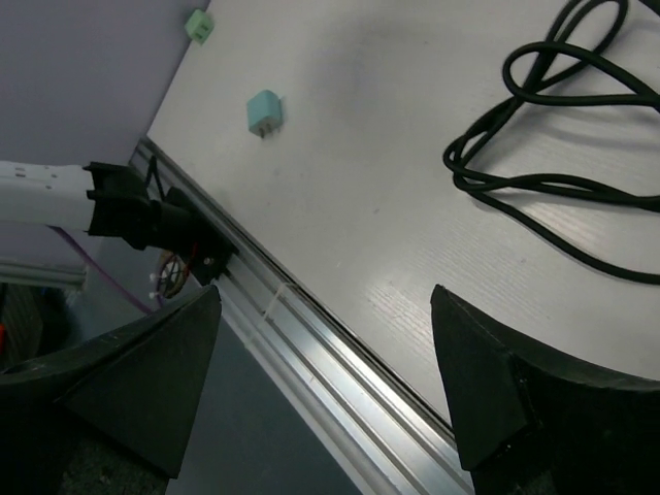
please estimate depth for the spot at (72,61)
No need to be exact. Write numbers in words. Twenty-five inches
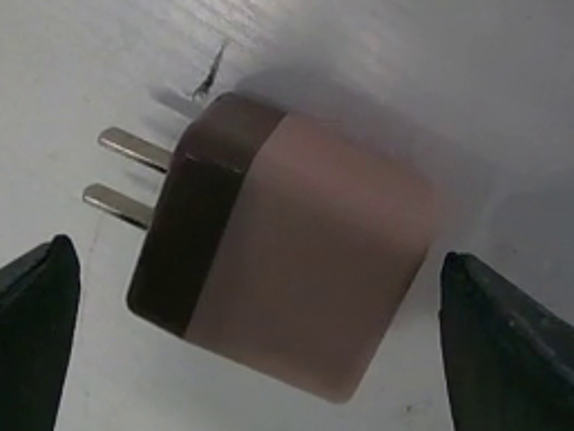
please estimate depth for the spot at (400,242)
No need to be exact. Write numbers in words. Six inches
